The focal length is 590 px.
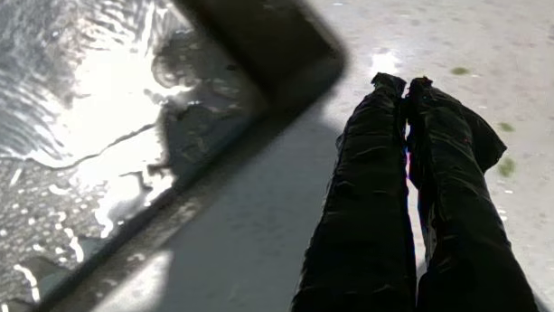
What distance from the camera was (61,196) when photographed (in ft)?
1.627

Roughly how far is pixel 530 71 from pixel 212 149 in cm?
27.2

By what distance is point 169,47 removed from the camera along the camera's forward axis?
50.3 centimetres

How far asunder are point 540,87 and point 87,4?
36.1 cm

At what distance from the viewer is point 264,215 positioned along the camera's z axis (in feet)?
0.995

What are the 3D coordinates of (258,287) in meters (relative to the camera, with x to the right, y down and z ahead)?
(-0.008, 0.067, 0.303)

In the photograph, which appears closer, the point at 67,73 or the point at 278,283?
the point at 278,283

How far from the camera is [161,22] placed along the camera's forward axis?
502 mm

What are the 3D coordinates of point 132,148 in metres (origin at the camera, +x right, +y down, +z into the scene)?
(-0.116, -0.006, 0.501)

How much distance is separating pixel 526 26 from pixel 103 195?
13.78 inches

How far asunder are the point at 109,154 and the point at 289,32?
8.66 inches

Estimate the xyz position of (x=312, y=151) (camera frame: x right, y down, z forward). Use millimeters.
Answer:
(20, -2, 306)

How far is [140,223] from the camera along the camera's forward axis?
0.501 meters

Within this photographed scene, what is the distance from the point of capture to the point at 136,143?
0.501 meters

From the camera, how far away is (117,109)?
500 mm

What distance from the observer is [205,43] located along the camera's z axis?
50.5 cm

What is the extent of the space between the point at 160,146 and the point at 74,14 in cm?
12.7

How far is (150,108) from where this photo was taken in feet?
1.647

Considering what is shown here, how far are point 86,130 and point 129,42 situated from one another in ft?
0.263
